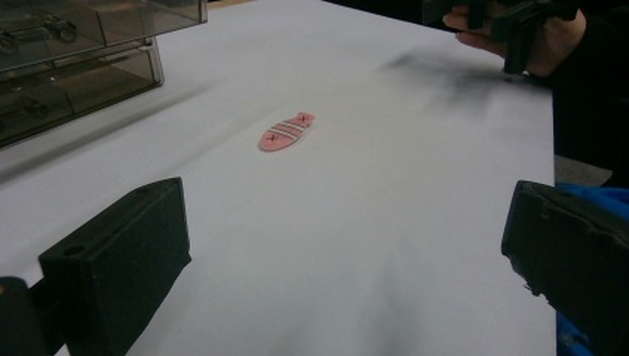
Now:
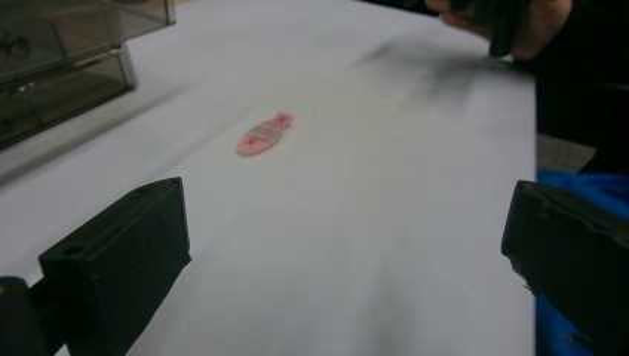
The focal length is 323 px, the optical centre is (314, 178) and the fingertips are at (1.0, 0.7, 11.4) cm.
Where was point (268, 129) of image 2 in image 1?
[290, 127]
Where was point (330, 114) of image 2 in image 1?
[351, 116]
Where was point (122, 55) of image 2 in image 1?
[152, 52]
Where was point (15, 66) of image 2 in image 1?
[61, 50]
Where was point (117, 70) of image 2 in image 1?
[146, 66]
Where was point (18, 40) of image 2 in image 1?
[68, 25]
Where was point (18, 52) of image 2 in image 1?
[66, 36]
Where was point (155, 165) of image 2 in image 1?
[177, 157]
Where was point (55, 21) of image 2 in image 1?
[99, 12]
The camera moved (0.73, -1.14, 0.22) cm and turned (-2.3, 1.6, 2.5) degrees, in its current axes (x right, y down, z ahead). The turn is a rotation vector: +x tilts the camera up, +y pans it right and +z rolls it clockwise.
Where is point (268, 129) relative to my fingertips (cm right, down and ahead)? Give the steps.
In image 1: (290, 127)
Lens distortion: small
Without the rotation = (290, 127) rotated by (2.3, -1.6, -2.5) degrees = (278, 115)
Disparity in y = 115 - 129 = -14 px
Pixels from centre = 115 - 178 = -63 px
Depth = (focal length * move down - pixels from centre * move ahead) / disparity = (323 * (-1.14) - (-63) * 0.22) / (-14) = (-368.22 - (-13.86)) / (-14) = -354.36 / (-14) = 25.3 cm
Right of the camera = (x - centre x) * depth / focal length = (268 - 314) * 25.3 / 323 = -3.6 cm
Down from the camera = (y - centre y) * depth / focal length = (129 - 178) * 25.3 / 323 = -3.8 cm
From the fingertips = (right, down, depth) - fingertips = (-3.6, -3.8, 25.3) - (1.0, 0.7, 11.4) = (-4.6, -4.5, 13.9) cm
Would the fingertips close on that exact spot? no
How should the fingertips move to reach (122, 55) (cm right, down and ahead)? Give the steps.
In image 1: (152, 52)
Lens distortion: small
Without the rotation = (152, 52) rotated by (2.3, -1.6, -2.5) degrees = (132, 42)
Disparity in y = 42 - 55 = -13 px
Pixels from centre = 42 - 178 = -136 px
Depth = (focal length * move down - pixels from centre * move ahead) / disparity = (323 * (-1.14) - (-136) * 0.22) / (-13) = (-368.22 - (-29.92)) / (-13) = -338.3 / (-13) = 26.0 cm
Right of the camera ~ -15.6 cm
Down from the camera ~ -10.0 cm
From the fingertips = (right, down, depth) - fingertips = (-15.6, -10.0, 26.0) - (1.0, 0.7, 11.4) = (-16.6, -10.7, 14.6) cm
Would the fingertips close on that exact spot? no
